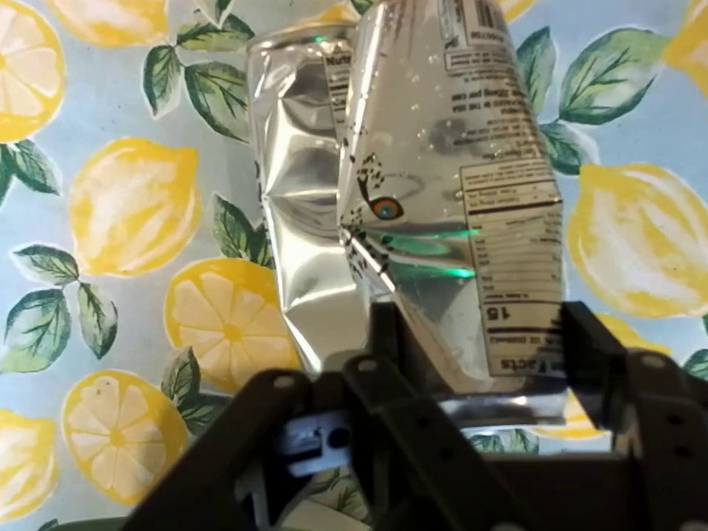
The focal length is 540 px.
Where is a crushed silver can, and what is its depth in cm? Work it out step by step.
Position in the image: (448, 190)
Opposite edges: (339, 215), (560, 209)
Size in the image = √((560 − 339)² + (215 − 209)²) = 221 px
True size ≈ 6.6 cm
Depth = focal length × true size / size in the image = 540 × 6.6 / 221 = 16.1 cm
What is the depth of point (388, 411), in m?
0.10
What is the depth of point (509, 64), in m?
0.17
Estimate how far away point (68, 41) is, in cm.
27.3
